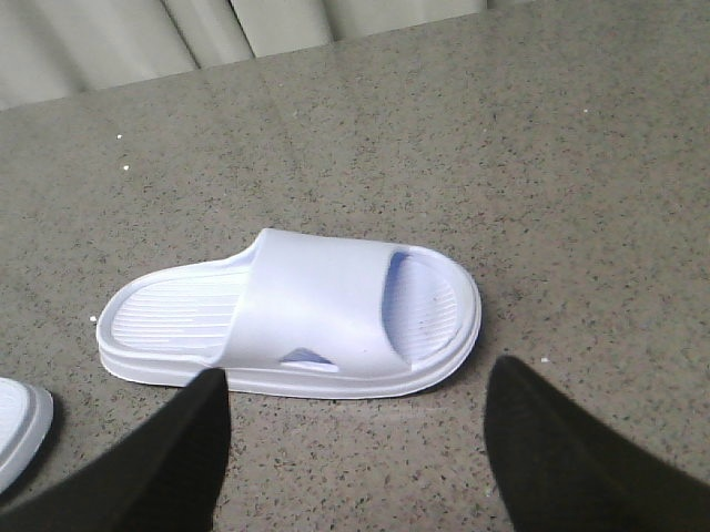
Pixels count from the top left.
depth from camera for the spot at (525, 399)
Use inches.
I'd say 3.7 in.
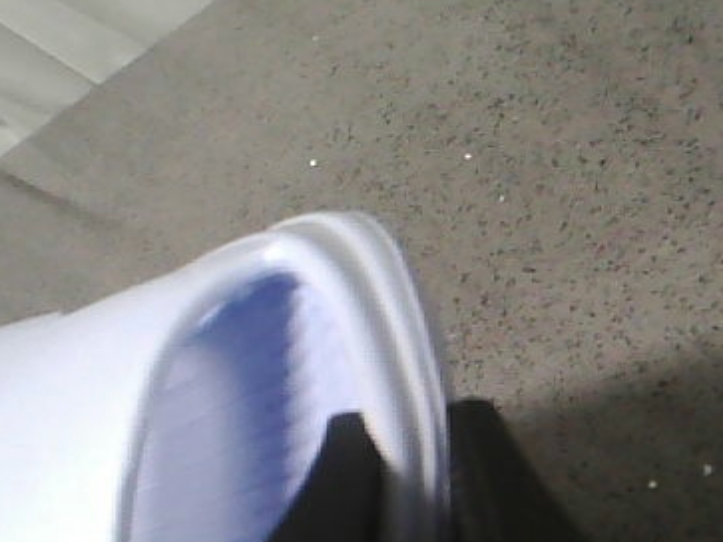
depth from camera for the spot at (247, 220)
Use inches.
I'd say 22.4 in.
